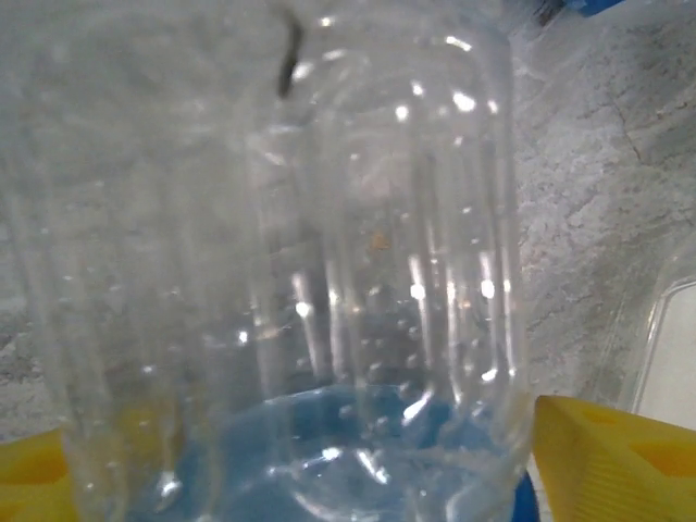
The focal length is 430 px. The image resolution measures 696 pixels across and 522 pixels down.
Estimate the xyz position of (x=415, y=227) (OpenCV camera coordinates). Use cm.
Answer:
(1.4, -0.8, 9.8)

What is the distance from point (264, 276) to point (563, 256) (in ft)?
0.241

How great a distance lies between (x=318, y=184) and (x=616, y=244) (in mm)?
78

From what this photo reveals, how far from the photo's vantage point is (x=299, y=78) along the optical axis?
0.088 metres

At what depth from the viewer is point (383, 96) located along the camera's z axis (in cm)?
9.2

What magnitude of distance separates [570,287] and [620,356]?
25 mm

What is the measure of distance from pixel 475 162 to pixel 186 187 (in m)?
0.064

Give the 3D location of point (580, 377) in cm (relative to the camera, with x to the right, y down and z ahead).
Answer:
(6.0, 3.1, 11.1)

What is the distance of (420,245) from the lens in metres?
0.099

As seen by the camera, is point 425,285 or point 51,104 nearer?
point 51,104

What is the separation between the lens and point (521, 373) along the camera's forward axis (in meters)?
0.108

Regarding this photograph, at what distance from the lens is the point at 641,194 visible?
109mm

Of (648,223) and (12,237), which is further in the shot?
(648,223)

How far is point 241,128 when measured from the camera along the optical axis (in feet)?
0.286

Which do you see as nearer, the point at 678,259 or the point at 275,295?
the point at 275,295

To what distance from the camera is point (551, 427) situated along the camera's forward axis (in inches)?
3.17

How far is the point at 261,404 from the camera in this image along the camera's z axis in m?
0.095
